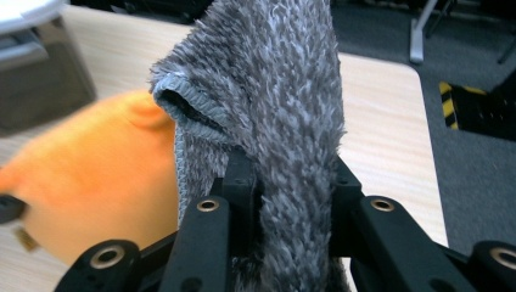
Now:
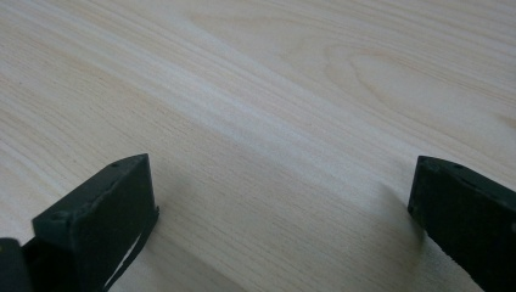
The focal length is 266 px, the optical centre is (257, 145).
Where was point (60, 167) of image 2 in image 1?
out of view
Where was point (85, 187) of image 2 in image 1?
on the gripper
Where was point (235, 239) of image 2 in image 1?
out of view
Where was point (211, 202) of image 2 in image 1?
out of view
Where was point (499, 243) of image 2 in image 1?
on the gripper
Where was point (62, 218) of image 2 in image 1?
on the gripper
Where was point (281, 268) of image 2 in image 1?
out of view
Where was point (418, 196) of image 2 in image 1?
on the gripper
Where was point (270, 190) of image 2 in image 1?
out of view
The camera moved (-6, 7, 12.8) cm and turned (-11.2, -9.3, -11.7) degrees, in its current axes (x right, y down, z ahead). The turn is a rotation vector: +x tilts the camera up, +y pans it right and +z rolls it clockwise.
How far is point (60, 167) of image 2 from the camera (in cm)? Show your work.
Same point in image 1: out of view, so can't triangulate
Depth by eye ≈ 10.5 cm
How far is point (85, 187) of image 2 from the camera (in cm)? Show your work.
Same point in image 1: it moves with the camera, so can't triangulate
Depth by eye ≈ 6.1 cm
